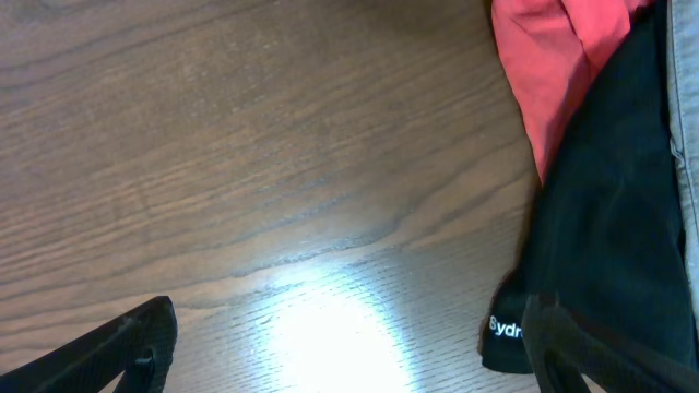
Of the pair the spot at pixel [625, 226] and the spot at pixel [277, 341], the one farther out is the spot at pixel [277, 341].
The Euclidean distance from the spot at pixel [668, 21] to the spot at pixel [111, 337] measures 11.6 in.
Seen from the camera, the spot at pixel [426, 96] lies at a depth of 9.4 in.
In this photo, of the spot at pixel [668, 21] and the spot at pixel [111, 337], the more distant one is the spot at pixel [668, 21].
